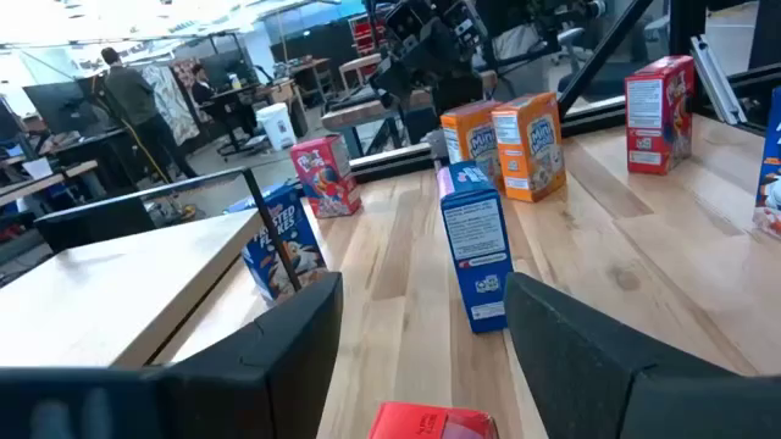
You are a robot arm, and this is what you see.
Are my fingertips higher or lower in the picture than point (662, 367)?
In the picture, the fingertips appear higher than point (662, 367).

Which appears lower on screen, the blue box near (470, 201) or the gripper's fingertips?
In the image, the gripper's fingertips appear lower than the blue box near (470, 201).

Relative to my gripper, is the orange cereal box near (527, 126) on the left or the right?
The answer is right.

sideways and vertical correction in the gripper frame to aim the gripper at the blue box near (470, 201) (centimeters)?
The gripper should go 4.3cm to the right and 2.5cm down.

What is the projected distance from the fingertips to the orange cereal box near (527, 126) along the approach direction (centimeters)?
I'd say 38.5cm.

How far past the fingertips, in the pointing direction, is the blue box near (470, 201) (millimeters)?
166mm more.

